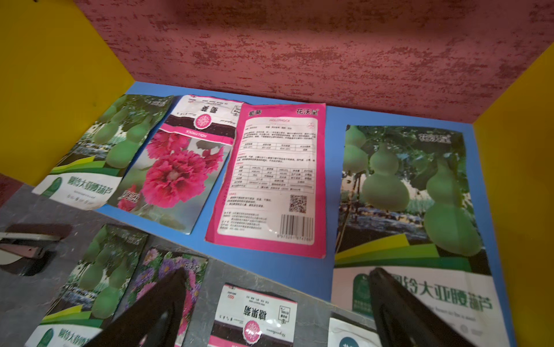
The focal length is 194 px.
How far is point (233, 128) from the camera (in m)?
0.25
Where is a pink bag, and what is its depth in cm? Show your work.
Location: (270, 179)
Opposite edges: (265, 250), (283, 105)
Apparent size = √((283 − 265)² + (250 − 105)²) = 146 px
Real size ≈ 16.7 cm
Depth = focal length × real size ÷ apparent size = 194 × 16.7 ÷ 146 = 22.2 cm
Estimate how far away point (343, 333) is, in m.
0.25
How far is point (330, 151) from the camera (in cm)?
21.7
